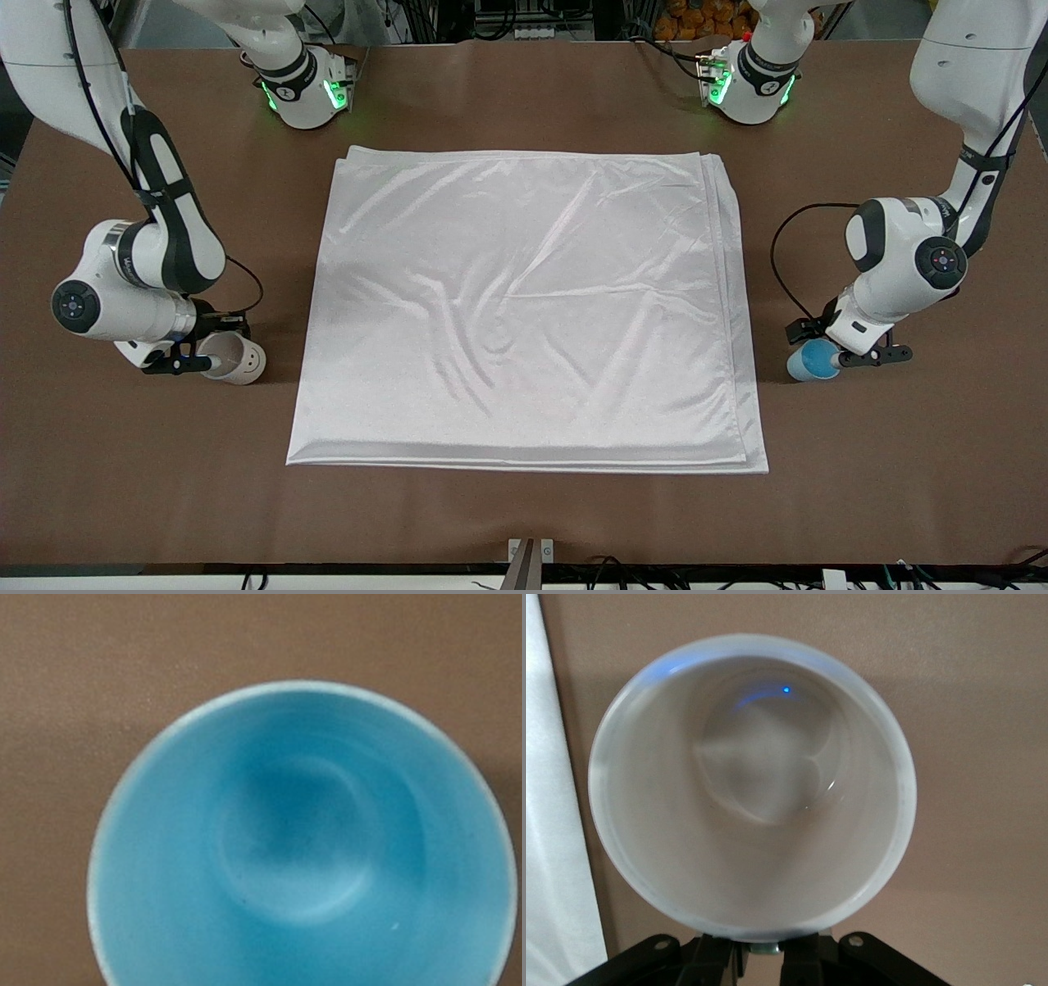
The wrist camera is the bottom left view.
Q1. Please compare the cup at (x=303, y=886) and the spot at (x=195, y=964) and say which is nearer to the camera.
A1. spot at (x=195, y=964)

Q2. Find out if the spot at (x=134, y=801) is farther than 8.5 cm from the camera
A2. yes

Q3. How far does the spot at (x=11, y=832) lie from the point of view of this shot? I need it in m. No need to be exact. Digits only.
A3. 0.19

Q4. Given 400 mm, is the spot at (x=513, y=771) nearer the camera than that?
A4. yes

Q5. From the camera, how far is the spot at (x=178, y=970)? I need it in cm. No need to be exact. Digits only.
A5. 13

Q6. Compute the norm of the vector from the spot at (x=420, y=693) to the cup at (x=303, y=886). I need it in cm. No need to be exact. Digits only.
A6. 7

